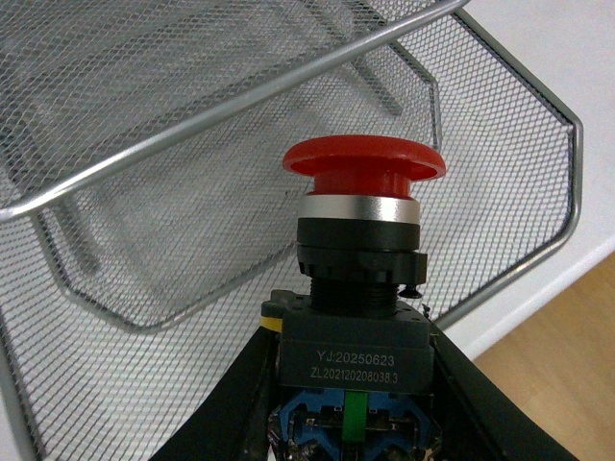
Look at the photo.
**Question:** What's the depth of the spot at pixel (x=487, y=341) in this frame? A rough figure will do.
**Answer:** The spot at pixel (x=487, y=341) sits 26 centimeters from the camera.

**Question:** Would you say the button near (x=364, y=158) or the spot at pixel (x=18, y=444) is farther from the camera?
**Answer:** As for the button near (x=364, y=158) and the spot at pixel (x=18, y=444), the farther away is the spot at pixel (x=18, y=444).

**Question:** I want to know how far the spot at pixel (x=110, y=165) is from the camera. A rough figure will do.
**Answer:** In camera coordinates, the spot at pixel (x=110, y=165) has a depth of 13 centimeters.

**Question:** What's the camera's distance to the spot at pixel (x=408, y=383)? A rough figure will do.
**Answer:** The camera sees the spot at pixel (x=408, y=383) at a depth of 8 centimeters.

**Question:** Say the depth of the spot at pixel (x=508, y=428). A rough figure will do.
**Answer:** The distance from the camera to the spot at pixel (x=508, y=428) is 6 centimeters.

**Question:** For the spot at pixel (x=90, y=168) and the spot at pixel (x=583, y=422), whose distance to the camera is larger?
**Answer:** Given the spot at pixel (x=90, y=168) and the spot at pixel (x=583, y=422), the farther one from the lens is the spot at pixel (x=583, y=422).

